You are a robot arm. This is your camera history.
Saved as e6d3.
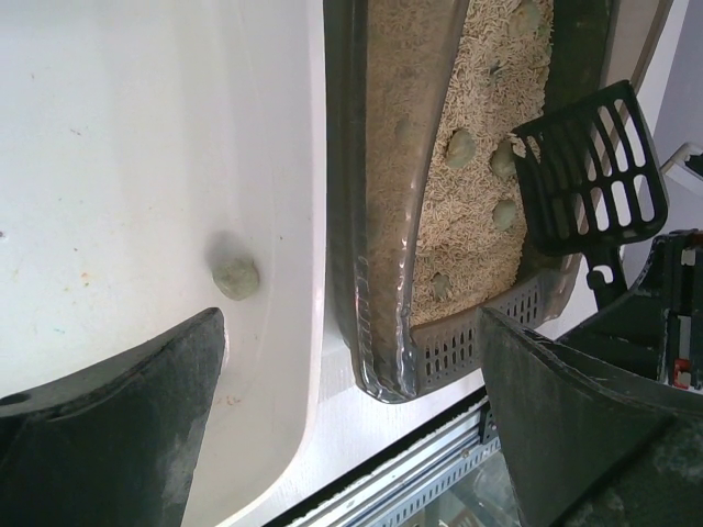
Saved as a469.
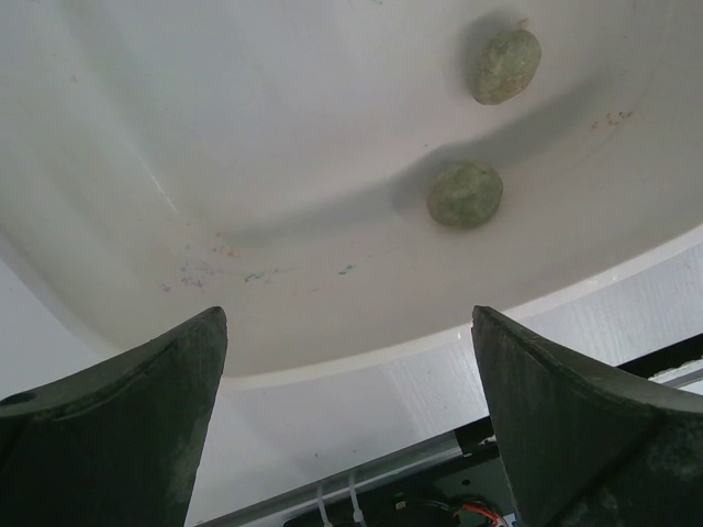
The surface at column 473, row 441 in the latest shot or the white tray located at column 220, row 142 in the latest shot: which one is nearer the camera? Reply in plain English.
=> Going with the white tray located at column 220, row 142 in the latest shot.
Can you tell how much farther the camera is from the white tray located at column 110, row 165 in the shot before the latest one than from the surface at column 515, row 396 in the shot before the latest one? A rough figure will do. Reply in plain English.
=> Roughly 0.11 m.
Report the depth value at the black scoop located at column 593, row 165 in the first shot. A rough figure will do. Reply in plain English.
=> 0.32 m.
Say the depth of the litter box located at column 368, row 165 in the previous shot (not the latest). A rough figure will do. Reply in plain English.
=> It's about 0.24 m away.
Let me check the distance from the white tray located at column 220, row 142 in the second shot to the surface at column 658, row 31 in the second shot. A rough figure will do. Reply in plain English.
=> It comes to 0.20 m.
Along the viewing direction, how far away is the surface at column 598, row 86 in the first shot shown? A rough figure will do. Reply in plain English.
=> Depth: 0.36 m.
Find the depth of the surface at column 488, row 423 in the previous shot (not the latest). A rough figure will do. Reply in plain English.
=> Estimated at 0.58 m.
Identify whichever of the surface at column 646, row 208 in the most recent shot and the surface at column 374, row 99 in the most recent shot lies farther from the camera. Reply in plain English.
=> That's the surface at column 374, row 99 in the most recent shot.
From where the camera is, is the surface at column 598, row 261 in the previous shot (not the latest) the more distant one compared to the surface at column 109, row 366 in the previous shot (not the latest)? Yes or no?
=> Yes
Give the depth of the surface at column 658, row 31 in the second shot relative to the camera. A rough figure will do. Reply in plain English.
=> 0.18 m.
